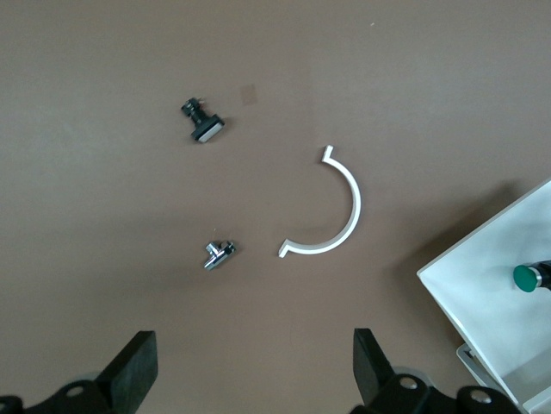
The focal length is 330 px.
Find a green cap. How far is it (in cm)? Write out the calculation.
Position in the image: (527, 275)
Opposite edges: (525, 265), (525, 291)
Size in the image = 291 - 265 = 26 px
Physical size: about 4.0 cm
Distance = focal length * physical size / size in the image = 330 * 4.0 / 26 = 50.8 cm
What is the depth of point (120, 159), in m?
0.534
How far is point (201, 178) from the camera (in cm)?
53.9
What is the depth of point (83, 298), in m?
0.574
